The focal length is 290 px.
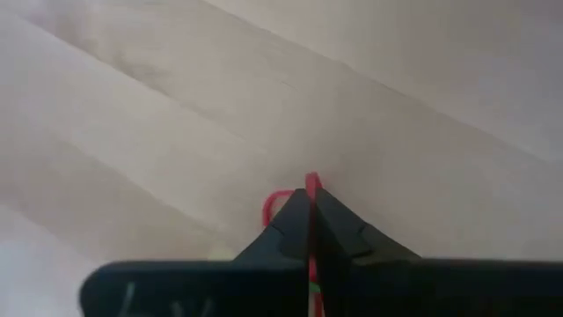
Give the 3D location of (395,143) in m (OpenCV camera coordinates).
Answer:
(0.046, -0.006, 0.115)

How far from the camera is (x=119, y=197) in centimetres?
14.0

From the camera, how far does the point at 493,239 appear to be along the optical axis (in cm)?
10.7

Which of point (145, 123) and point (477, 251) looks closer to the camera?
point (477, 251)

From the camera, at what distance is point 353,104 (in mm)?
118

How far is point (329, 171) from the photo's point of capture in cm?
12.0

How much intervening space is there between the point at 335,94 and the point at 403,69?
0.03 meters

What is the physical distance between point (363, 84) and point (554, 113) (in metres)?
0.07

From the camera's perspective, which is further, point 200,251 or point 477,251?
point 200,251

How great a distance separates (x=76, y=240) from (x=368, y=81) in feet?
0.53

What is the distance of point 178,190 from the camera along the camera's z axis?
0.13 m

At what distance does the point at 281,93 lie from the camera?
124 mm

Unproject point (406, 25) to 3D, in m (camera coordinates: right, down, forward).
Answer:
(0.051, -0.053, 0.114)

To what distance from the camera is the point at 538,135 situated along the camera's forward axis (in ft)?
0.34

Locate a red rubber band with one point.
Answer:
[280, 204]

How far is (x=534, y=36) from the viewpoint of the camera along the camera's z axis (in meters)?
0.10

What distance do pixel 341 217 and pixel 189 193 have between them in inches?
3.14
